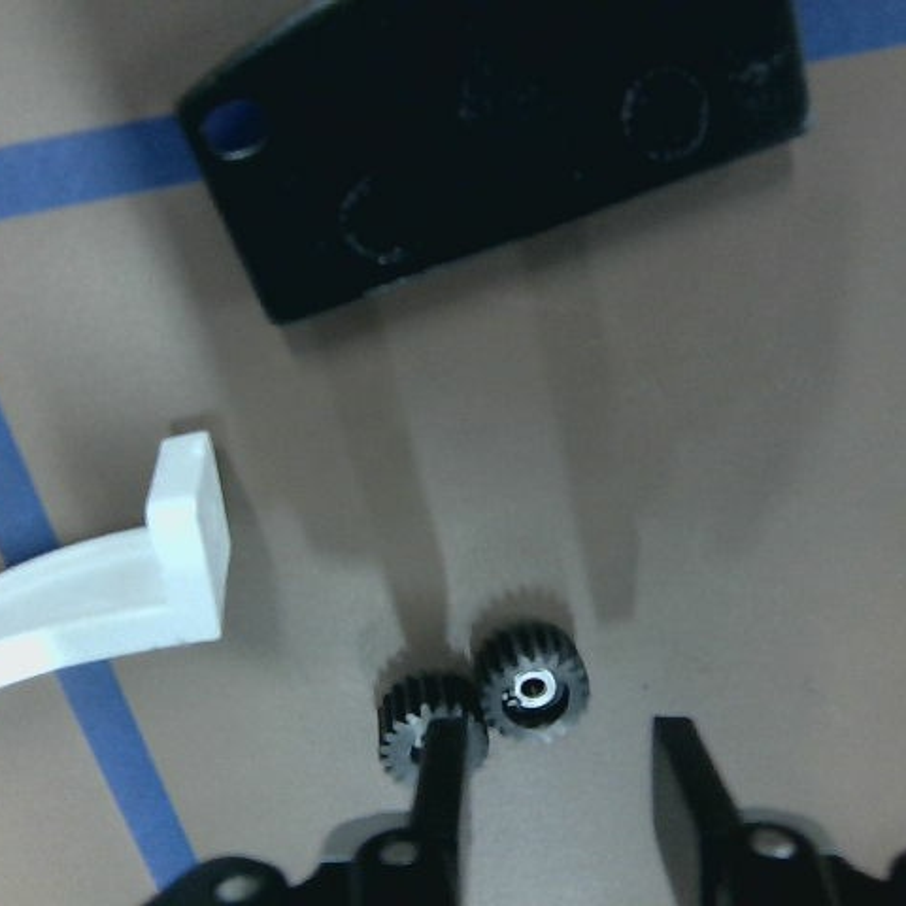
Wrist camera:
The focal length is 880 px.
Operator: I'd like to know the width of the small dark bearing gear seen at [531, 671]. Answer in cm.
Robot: 2.1cm
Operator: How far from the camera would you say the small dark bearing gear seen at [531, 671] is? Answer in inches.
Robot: 6.6in
